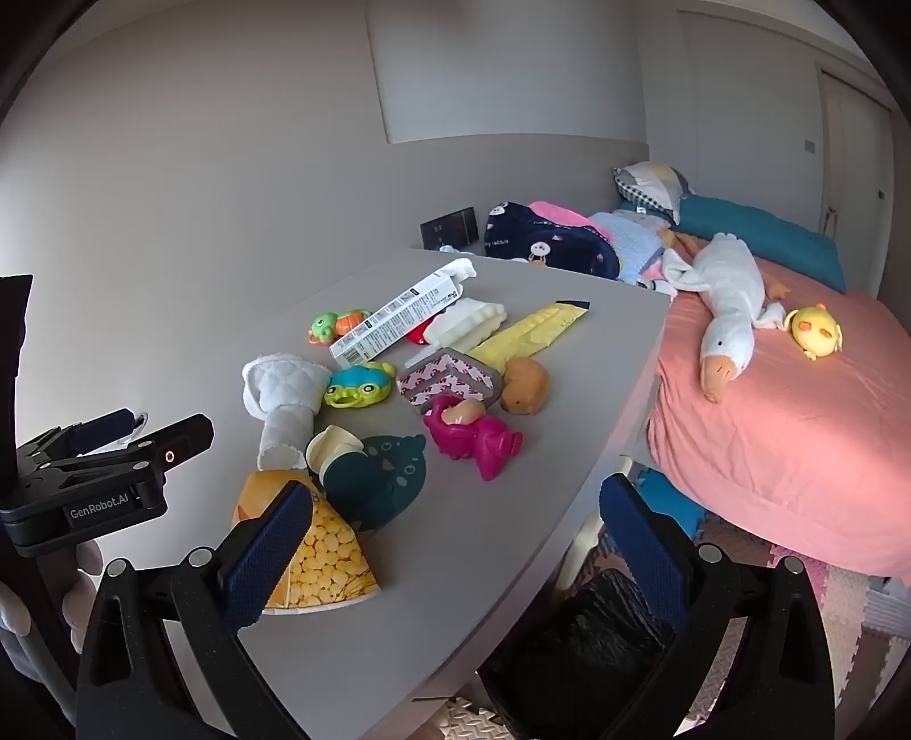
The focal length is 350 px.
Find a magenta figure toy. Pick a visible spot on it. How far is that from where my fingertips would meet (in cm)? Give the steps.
Where the fingertips would meet: at (458, 480), depth ≈ 12.9 cm
Magenta figure toy: at (485, 440), depth ≈ 21.2 cm
Ahead = object depth - fingertip depth = 21.2 - 12.9 = 8.3 cm
Right of the fingertips ≈ 1.7 cm
Down from the fingertips ≈ -0.1 cm
Distance = √(ahead² + right² + down²) = √(8.3² + 1.7² + (-0.1)²) = 8.5 cm
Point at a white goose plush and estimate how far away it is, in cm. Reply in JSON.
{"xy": [722, 273], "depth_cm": 77.3}
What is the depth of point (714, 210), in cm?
127.7
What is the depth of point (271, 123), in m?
0.359
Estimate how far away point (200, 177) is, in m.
0.320
